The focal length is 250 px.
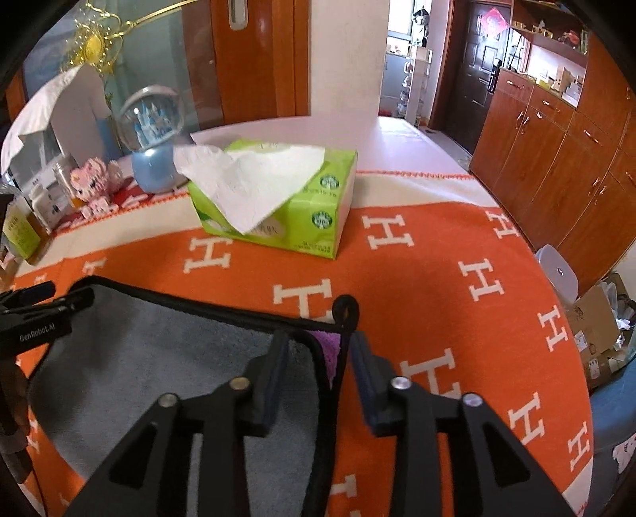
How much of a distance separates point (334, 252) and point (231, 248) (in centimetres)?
9.5

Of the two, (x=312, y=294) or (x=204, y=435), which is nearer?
(x=204, y=435)

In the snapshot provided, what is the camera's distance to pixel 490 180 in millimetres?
1419

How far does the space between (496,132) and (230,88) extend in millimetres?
1822

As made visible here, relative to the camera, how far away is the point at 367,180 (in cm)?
28.4

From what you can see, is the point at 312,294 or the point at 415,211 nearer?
the point at 312,294

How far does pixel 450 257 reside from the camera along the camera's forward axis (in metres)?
0.214

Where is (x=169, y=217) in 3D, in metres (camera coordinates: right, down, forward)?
(-0.178, -0.067, 0.246)

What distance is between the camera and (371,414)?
71 mm

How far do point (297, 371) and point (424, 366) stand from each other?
9.1cm

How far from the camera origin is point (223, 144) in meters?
0.359

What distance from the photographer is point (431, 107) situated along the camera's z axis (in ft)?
7.141

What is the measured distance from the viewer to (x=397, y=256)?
213 mm

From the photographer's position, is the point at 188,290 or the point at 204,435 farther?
the point at 188,290

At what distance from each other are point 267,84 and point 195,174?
37.8cm

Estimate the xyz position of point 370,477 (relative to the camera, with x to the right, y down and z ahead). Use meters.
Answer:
(0.032, 0.129, 0.111)

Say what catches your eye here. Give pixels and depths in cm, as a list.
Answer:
- cloth (417, 270): 20.5 cm
- green tissue box (278, 199): 16.0 cm

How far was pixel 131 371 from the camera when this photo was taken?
5.35 inches
